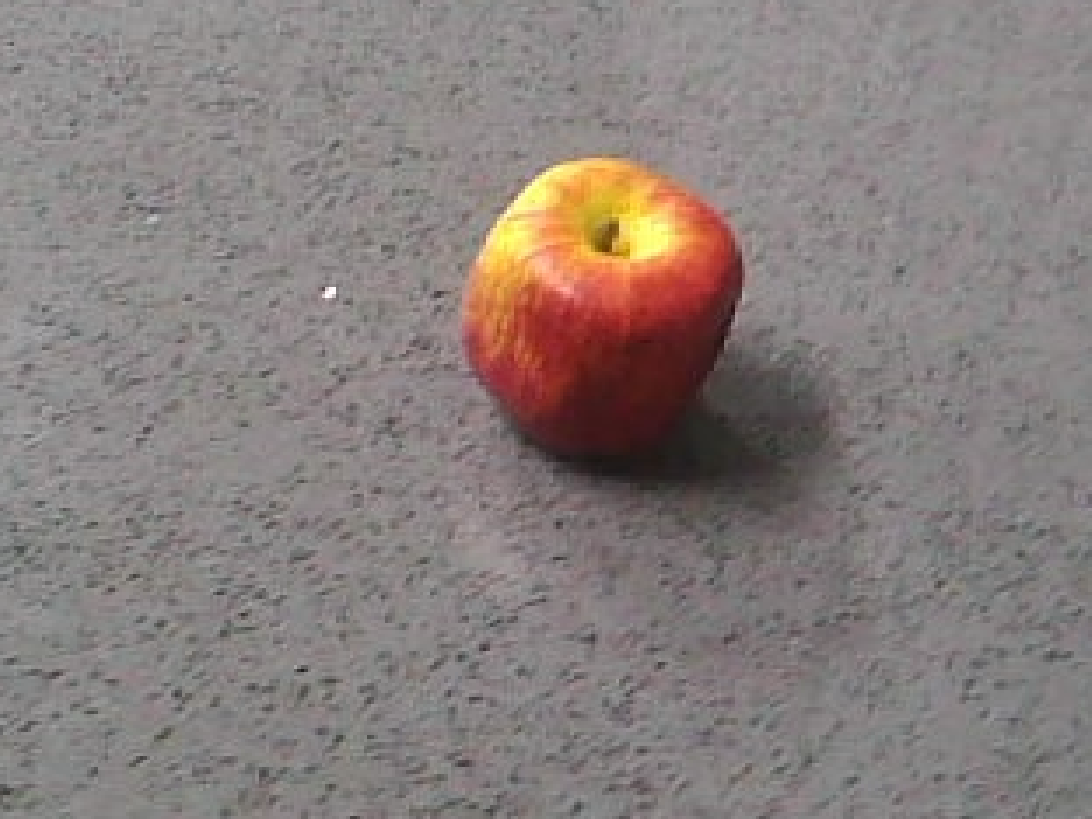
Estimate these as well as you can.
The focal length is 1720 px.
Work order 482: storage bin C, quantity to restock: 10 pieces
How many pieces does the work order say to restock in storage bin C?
The work order says to restock 10 pieces.
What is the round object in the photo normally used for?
Eating as food
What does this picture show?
A red and yellow apple sits on a speckled grey surface, casting a shadow to its right.
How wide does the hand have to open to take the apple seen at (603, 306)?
0.066 m.
